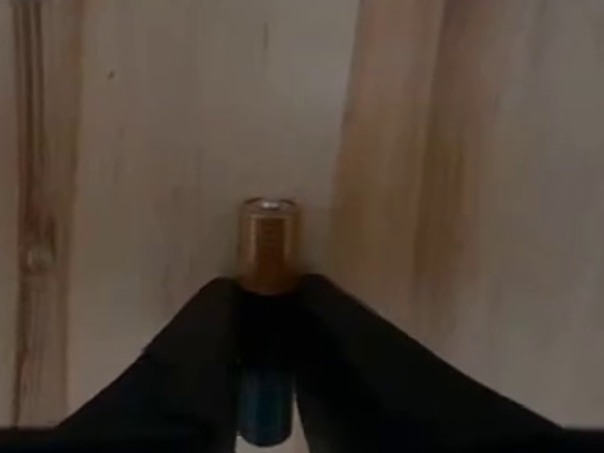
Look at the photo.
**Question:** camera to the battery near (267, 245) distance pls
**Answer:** 0.086 m.

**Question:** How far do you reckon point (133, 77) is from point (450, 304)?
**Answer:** 0.060 m.

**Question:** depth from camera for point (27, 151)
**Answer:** 0.075 m.

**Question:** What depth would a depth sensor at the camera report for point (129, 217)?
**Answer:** 0.081 m.

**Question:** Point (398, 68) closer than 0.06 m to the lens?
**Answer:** No.

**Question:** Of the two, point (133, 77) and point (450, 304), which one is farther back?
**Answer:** Point (450, 304).

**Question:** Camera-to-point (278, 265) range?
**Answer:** 0.088 m.

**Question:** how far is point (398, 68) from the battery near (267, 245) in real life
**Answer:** 0.030 m.

